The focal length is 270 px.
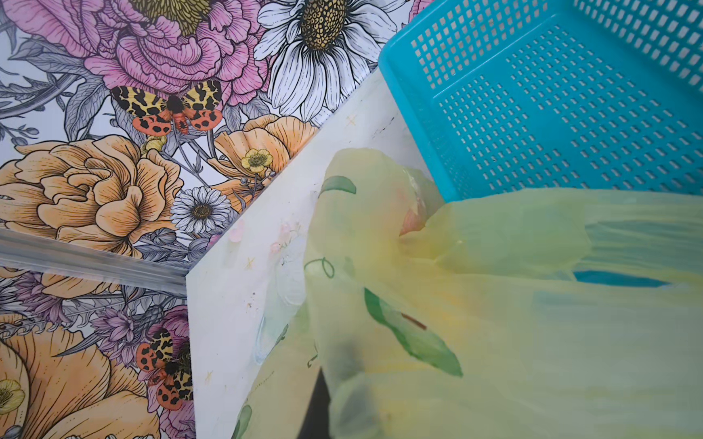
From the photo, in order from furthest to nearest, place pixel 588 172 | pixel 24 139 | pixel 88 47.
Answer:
pixel 24 139 > pixel 88 47 > pixel 588 172

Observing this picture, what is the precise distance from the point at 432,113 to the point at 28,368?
701mm

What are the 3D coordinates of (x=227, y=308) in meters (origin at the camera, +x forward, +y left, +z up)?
(0.536, 0.246, -0.163)

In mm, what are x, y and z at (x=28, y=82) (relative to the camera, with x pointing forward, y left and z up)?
(344, 439, 174)

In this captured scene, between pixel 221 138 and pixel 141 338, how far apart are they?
411mm

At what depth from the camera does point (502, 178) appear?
334mm

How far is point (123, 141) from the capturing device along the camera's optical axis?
44.1 cm

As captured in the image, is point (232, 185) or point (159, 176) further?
point (232, 185)

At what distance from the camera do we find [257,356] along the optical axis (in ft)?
1.500

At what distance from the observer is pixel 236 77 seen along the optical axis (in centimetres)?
45.1

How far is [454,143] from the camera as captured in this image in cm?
38.3

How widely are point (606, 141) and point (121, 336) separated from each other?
80.0cm

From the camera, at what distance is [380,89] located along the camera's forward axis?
1.639 feet

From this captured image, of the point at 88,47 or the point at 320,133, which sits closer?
the point at 88,47

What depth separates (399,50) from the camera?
14.51 inches

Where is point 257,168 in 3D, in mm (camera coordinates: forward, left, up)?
(589, 209, 107)

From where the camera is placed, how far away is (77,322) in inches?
18.78

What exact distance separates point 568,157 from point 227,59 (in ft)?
1.622

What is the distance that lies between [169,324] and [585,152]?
78.9 centimetres

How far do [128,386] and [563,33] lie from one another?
850mm

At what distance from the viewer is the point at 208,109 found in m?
0.467

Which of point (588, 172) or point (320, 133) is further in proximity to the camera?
point (320, 133)

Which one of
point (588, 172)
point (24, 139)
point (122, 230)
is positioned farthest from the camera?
point (122, 230)
